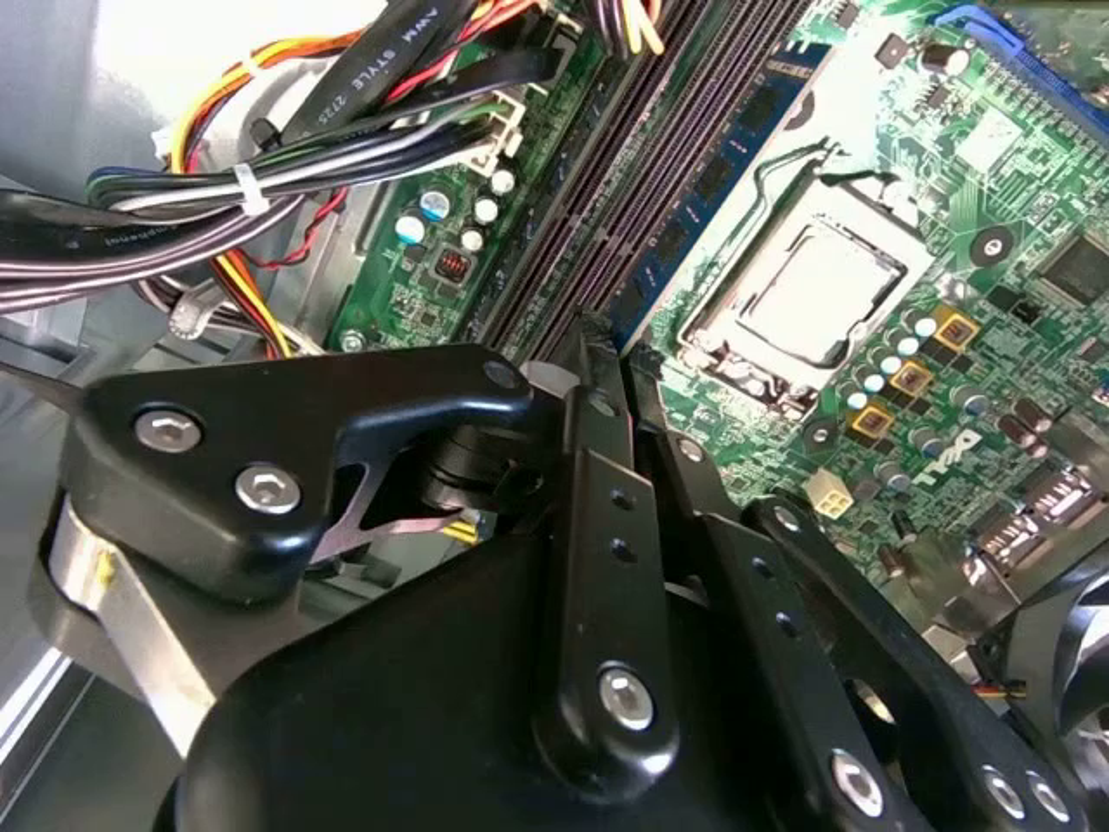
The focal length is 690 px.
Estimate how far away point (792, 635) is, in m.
0.082
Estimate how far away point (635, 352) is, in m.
0.156
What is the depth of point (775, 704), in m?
0.070
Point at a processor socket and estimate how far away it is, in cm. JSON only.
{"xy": [834, 260], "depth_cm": 19.2}
